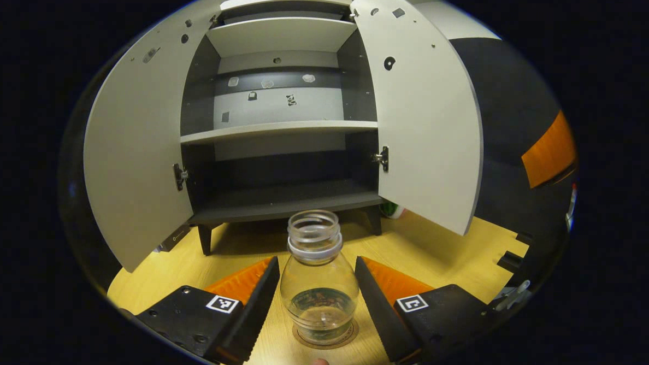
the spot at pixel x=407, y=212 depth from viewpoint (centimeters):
55.9
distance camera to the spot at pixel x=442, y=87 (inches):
7.1
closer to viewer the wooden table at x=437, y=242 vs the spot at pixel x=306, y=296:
spot at pixel x=306, y=296
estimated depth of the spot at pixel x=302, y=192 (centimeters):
47.1
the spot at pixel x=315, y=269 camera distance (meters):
0.106
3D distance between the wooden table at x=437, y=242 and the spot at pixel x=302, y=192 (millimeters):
404
